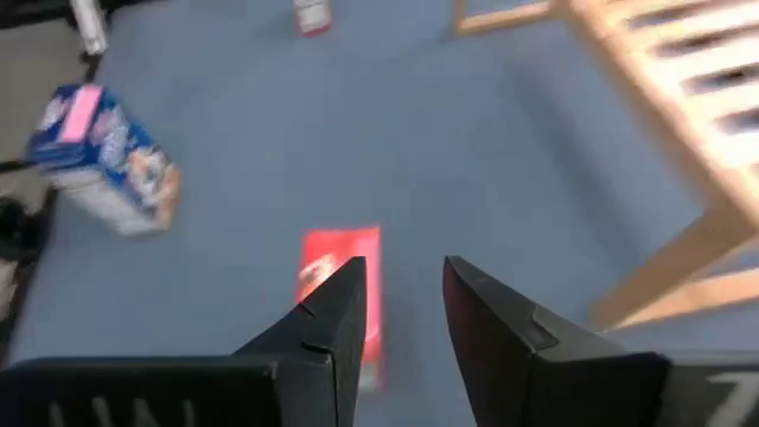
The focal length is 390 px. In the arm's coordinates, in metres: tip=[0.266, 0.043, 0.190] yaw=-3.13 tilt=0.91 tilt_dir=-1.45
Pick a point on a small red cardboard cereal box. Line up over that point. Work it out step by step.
Small red cardboard cereal box: pixel (354, 247)
Where the gripper would land: (427, 378)
Error right in the image ~ -0.038 m
Error up in the image ~ 0.062 m
Image right, in the arm's axes = (cos(yaw), sin(yaw)) = (cos(-3.13), sin(-3.13)) = (-1.000, -0.012)
Image up, in the arm's axes = (-sin(yaw), cos(yaw)) = (0.012, -1.000)
Move = error right * image right + error up * image up = -0.038 * (-1.000, -0.012) + 0.062 * (0.012, -1.000) = (0.039, -0.062) m
New position = tip + move = (0.266, 0.043) + (0.039, -0.062) = (0.305, -0.019) m
Length of the move = sqrt(0.039**2 + (-0.062)**2) = 0.073 m
Lined up already (within 0.02 m)? 0.073 >= 0.02, so no
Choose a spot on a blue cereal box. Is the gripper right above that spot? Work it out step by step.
Blue cereal box: pixel (93, 152)
Where the gripper would land: (427, 378)
Error right in the image ~ -0.234 m
Error up in the image ~ 0.142 m
Image right, in the arm's axes = (cos(yaw), sin(yaw)) = (cos(-3.13), sin(-3.13)) = (-1.000, -0.012)
Image up, in the arm's axes = (-sin(yaw), cos(yaw)) = (0.012, -1.000)
Move = error right * image right + error up * image up = -0.234 * (-1.000, -0.012) + 0.142 * (0.012, -1.000) = (0.236, -0.139) m
New position = tip + move = (0.266, 0.043) + (0.236, -0.139) = (0.502, -0.096) m
Length of the move = sqrt(0.236**2 + (-0.139)**2) = 0.274 m
Lined up (within 0.02 m)? 0.274 >= 0.02, so no
